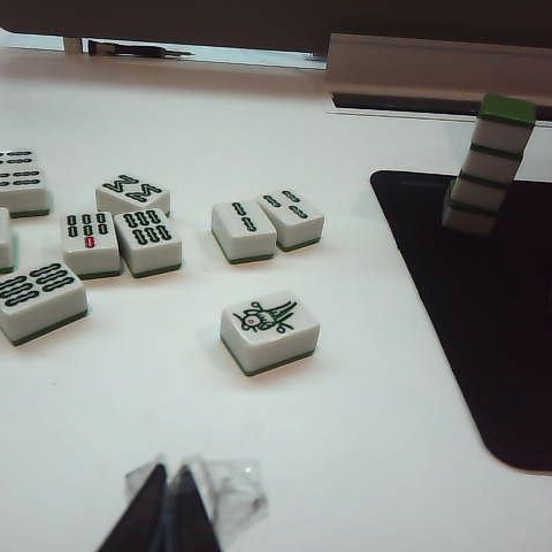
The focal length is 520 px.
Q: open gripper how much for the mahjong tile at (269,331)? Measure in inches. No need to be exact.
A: Around 2 in, I'd say.
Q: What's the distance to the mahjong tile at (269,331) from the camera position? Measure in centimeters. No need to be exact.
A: It's roughly 26 cm from the lens.
